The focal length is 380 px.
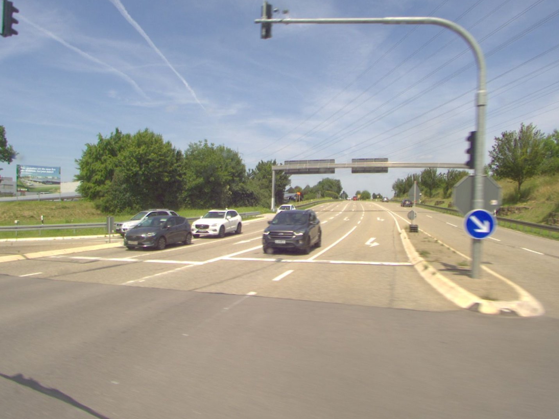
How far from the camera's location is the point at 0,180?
146ft

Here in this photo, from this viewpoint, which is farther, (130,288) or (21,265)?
(21,265)

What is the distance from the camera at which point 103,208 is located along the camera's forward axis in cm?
3854

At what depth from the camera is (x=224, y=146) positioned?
190 ft

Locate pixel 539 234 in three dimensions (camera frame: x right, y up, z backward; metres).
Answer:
(17.40, -1.61, -26.91)

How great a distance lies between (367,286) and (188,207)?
1612 inches

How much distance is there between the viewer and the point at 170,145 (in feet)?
159

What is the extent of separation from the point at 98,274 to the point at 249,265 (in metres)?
4.28

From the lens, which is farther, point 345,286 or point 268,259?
point 268,259

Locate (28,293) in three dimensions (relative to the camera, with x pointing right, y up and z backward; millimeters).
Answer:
(-5011, -1608, -7368)

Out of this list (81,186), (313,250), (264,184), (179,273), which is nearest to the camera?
(179,273)

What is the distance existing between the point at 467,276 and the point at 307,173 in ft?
163

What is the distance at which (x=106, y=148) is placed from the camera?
4113 centimetres

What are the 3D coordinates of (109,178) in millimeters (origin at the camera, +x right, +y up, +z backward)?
(-18500, 3256, -40639)

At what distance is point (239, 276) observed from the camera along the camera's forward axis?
9.83m

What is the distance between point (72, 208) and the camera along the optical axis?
3636 centimetres

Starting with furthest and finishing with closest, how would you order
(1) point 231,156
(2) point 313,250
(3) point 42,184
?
(1) point 231,156 → (3) point 42,184 → (2) point 313,250

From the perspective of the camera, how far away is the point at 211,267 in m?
11.3

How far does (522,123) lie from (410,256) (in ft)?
116

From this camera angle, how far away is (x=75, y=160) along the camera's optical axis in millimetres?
42886

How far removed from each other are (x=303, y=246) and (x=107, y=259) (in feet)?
23.3

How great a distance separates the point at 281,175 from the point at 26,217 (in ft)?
139
